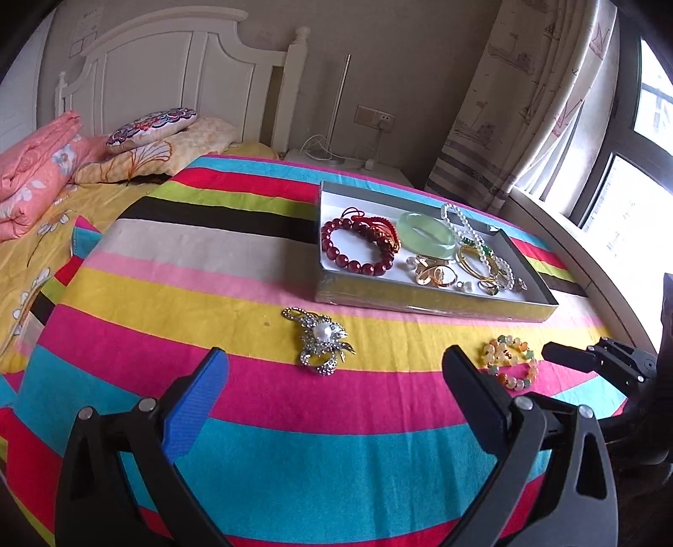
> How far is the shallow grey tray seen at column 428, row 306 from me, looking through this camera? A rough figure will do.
approx. 200 mm
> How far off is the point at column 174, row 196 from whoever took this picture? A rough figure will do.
approx. 263 mm
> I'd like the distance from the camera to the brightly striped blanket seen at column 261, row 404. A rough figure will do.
approx. 128 mm
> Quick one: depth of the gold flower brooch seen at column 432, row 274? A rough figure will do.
approx. 235 mm
